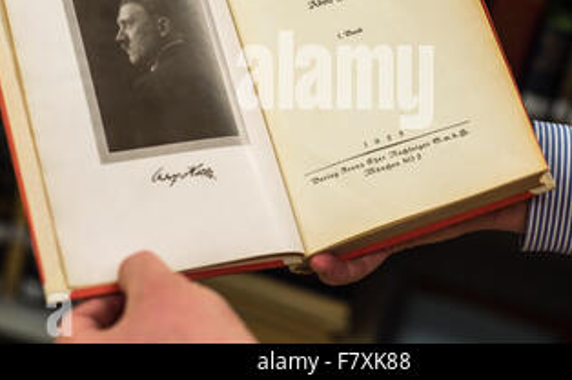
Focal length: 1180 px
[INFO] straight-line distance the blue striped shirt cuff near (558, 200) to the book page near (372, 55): 170 millimeters
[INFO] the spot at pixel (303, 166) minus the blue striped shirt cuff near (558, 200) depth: -100 millimeters
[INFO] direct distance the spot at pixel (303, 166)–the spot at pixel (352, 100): 46 millimeters
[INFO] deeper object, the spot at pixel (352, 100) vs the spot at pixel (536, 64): The spot at pixel (536, 64)
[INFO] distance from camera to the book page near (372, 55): 646 millimeters
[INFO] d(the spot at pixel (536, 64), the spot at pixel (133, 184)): 450 millimeters
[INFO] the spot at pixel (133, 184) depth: 603 millimeters
